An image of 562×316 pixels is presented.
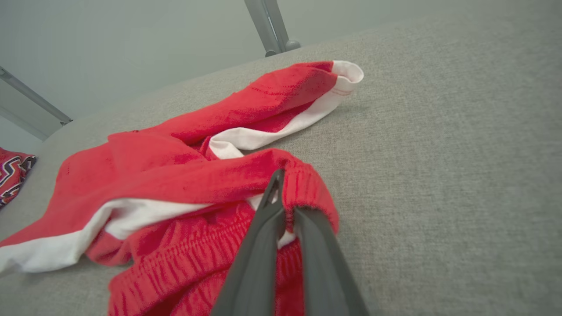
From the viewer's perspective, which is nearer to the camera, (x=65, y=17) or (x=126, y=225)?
(x=126, y=225)

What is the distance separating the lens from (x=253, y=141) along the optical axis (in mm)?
166

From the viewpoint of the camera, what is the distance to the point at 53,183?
11.11 inches

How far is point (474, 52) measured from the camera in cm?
16.6

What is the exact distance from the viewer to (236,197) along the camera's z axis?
11.9cm

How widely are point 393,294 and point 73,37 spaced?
0.956 m

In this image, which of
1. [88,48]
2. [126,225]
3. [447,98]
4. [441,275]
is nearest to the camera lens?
[441,275]

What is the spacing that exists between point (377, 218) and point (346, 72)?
0.095 metres

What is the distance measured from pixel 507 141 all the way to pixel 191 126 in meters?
0.210

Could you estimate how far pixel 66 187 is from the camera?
0.686 feet

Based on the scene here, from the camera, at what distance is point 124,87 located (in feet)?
2.485

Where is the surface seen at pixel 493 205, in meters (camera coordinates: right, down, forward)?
(0.103, 0.024, 0.102)

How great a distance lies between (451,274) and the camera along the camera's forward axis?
9.2cm

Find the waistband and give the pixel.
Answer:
(303, 180)

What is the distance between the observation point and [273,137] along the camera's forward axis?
0.166 m

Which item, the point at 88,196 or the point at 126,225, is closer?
the point at 126,225

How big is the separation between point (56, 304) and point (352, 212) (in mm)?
236

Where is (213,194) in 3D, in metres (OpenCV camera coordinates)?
(-0.037, 0.020, 0.117)
